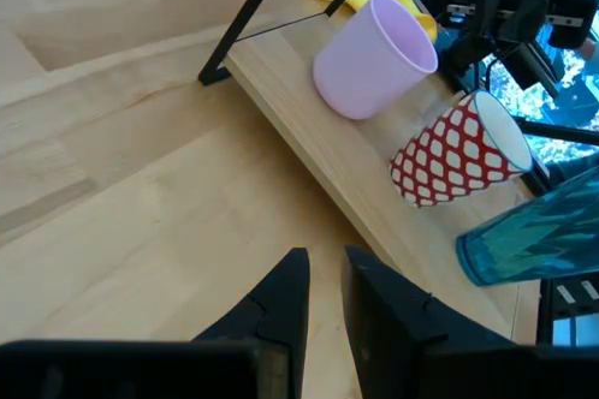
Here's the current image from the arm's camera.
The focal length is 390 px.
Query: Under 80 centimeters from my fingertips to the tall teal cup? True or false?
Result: True
